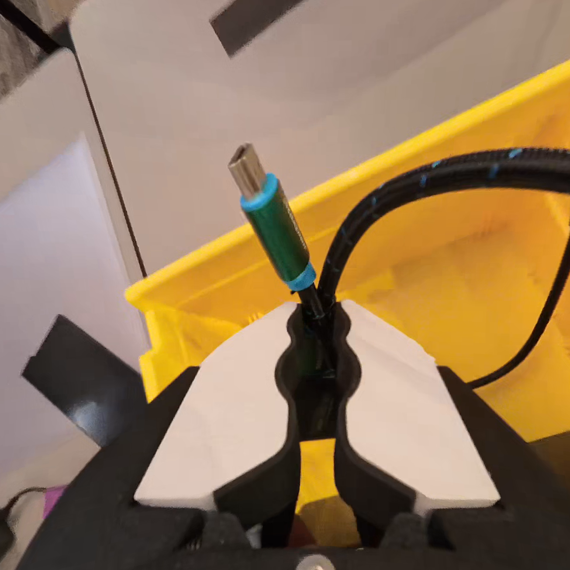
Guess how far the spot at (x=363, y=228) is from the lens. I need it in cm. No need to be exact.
10 centimetres
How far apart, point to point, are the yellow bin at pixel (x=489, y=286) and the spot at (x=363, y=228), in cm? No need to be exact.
15 centimetres
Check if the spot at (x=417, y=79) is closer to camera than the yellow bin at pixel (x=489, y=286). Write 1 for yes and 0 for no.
0
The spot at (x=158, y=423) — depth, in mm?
77 millimetres
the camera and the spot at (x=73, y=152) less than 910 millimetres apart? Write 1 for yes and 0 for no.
1
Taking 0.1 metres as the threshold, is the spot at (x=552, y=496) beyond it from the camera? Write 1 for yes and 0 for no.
0
